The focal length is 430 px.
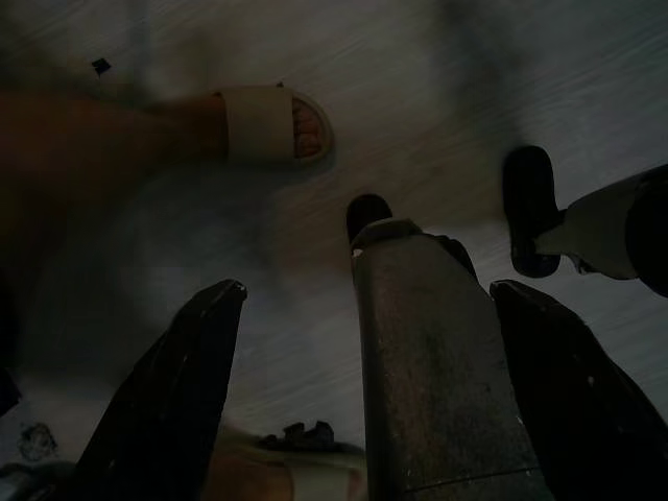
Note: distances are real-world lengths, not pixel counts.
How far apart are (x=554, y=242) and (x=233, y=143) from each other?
41.6 cm

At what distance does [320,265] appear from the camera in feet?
2.085

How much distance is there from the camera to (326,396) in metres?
0.677

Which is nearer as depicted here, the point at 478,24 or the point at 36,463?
the point at 478,24

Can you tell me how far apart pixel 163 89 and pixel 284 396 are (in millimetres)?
489

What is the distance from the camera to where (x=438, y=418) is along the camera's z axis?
12.1cm

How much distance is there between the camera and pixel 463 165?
0.608 m

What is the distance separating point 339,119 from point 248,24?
0.571 feet

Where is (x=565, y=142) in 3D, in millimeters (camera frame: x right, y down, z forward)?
(325, -152, 602)

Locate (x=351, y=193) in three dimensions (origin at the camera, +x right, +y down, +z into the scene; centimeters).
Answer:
(2.0, -8.0, 61.5)

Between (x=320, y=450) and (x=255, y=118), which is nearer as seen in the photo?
(x=255, y=118)

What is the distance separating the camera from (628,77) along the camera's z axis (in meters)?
0.581

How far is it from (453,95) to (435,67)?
45mm

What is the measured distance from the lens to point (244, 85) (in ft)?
1.912

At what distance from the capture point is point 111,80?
57.5 cm

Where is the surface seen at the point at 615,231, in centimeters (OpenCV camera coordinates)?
(22.8, -1.5, 34.5)

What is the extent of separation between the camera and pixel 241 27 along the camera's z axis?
0.567m

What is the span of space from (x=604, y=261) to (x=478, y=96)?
0.312m

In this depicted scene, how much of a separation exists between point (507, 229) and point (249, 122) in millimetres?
396

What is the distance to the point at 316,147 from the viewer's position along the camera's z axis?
1.858 feet
